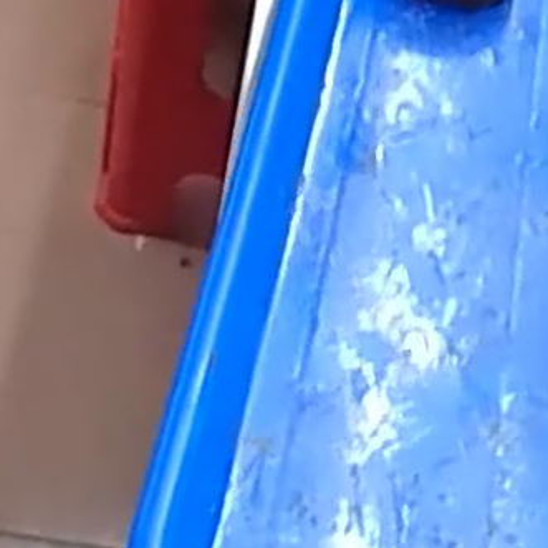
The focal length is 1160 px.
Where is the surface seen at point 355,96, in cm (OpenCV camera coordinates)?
(2.8, -6.2, 40.7)

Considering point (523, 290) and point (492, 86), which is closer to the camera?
point (523, 290)

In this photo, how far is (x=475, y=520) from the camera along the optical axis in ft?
1.081

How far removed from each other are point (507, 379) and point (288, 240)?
8.1cm

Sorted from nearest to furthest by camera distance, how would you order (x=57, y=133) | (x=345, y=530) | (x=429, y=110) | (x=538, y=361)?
(x=345, y=530), (x=538, y=361), (x=429, y=110), (x=57, y=133)

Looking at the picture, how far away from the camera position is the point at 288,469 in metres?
0.328

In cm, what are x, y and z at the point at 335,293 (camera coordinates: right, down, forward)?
(1.9, 0.6, 36.6)

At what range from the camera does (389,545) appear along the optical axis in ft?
1.056

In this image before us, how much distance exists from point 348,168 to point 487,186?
0.049m

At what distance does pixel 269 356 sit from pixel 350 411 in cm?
2.9

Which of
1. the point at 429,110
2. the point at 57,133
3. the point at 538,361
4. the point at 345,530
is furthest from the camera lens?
the point at 57,133

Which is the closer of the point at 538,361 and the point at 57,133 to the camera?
the point at 538,361

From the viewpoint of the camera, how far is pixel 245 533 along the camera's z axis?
12.45 inches

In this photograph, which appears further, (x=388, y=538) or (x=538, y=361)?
(x=538, y=361)

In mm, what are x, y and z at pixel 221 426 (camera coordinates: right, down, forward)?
(-15, 43, 327)

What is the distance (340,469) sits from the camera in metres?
0.331

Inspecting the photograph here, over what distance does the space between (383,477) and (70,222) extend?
91.6cm

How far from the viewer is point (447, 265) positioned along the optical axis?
0.378 meters

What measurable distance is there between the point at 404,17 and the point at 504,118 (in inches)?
2.20

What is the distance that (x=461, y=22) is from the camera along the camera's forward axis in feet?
1.430

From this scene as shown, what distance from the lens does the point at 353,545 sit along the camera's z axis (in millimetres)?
320

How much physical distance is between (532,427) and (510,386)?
0.049ft

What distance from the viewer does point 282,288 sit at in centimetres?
36.1
